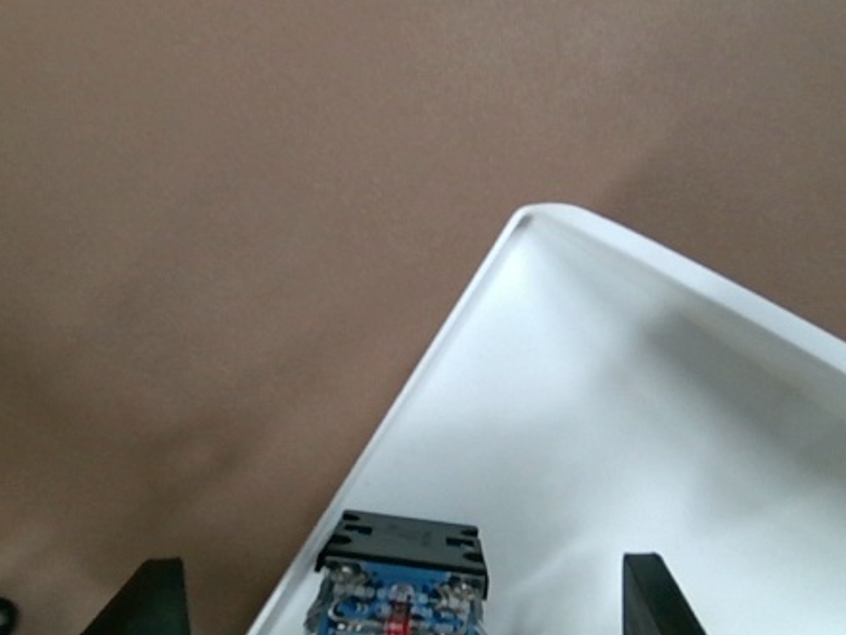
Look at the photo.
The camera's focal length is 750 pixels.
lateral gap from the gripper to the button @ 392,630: 0.4 centimetres to the left
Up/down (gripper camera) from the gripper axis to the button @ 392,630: down
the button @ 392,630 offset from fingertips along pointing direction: 0.9 centimetres
